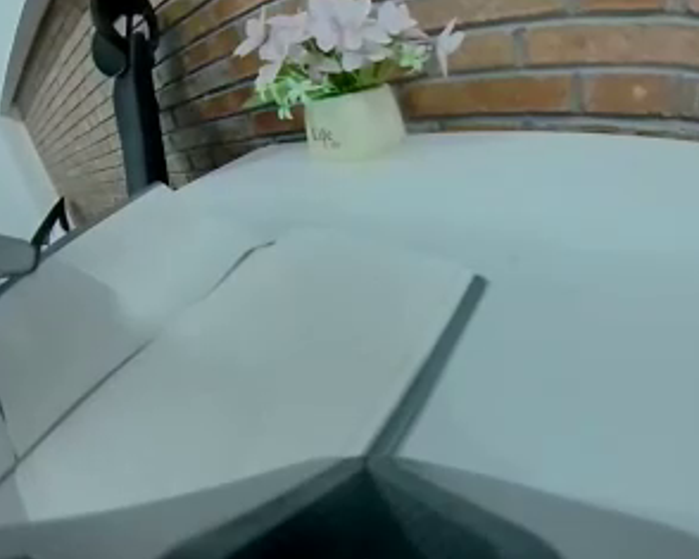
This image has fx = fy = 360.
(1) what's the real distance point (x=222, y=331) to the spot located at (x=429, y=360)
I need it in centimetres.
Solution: Around 11.9 cm
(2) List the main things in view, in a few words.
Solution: white table, potted flowers, brick wall, black chair parts, dark gripper
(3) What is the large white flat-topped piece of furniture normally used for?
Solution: It is used for placing things on or working at.
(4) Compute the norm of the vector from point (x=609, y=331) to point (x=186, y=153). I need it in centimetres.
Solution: Around 105.1 cm
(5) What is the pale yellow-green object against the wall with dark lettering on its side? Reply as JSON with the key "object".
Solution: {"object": "flower pot"}
